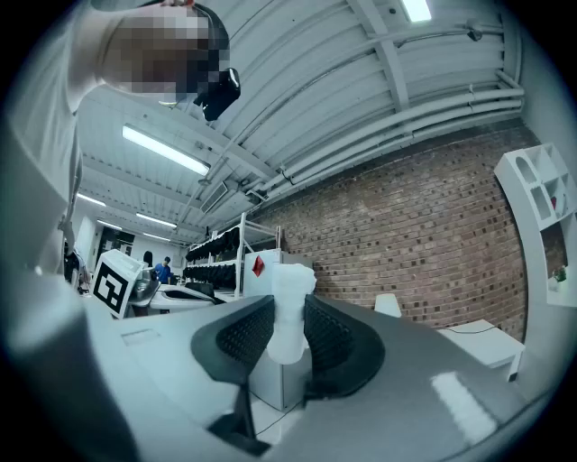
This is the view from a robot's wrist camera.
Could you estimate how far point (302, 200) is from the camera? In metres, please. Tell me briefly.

Depth: 1.92 m.

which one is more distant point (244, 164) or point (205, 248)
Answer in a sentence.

Point (205, 248) is more distant.

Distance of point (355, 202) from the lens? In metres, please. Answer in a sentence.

I'd say 1.38 m.

